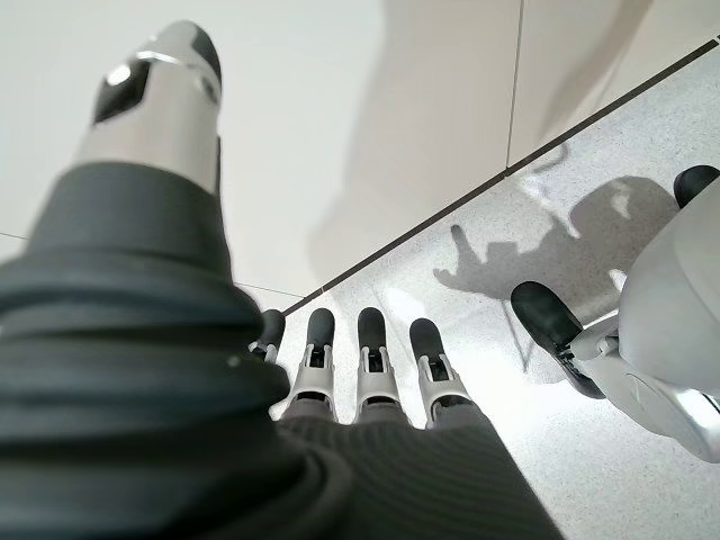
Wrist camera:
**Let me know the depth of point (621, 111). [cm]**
The range from the camera to point (621, 111) is 60.1 cm.

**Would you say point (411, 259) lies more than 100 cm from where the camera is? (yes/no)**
no

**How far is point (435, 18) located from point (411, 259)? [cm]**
The 3D distance between point (435, 18) and point (411, 259) comes to 42.9 cm.

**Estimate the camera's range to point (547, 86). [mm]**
Point (547, 86) lies at roughly 429 mm from the camera.

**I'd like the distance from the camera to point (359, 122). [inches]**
The camera sees point (359, 122) at a depth of 13.5 in.

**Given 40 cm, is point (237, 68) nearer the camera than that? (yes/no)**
yes

